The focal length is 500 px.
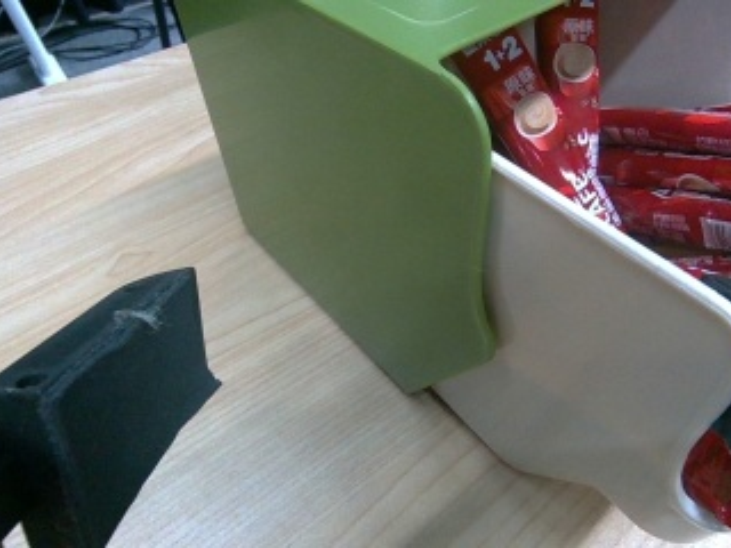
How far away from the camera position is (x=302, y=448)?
17.6cm

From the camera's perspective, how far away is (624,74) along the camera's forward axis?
7.27 inches

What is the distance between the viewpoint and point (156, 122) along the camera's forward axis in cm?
31.1

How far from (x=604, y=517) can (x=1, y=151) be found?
13.92 inches

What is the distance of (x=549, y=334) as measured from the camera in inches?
3.80

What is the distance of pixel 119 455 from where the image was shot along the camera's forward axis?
0.071 m

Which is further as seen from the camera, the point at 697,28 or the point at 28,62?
the point at 28,62

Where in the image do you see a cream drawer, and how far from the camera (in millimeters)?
(597, 377), 92 millimeters

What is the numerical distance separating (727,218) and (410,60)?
114mm

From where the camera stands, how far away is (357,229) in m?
0.145

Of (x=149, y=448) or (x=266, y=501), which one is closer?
(x=149, y=448)

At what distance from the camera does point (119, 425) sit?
0.228ft

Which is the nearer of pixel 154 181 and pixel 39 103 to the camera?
pixel 154 181

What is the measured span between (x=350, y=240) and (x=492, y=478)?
94 millimetres

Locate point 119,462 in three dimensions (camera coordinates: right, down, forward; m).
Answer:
(-0.034, 0.026, 0.071)

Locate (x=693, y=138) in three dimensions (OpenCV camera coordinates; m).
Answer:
(0.107, -0.045, 0.155)

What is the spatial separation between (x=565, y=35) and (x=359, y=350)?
0.131m

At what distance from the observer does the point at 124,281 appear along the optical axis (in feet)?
0.751
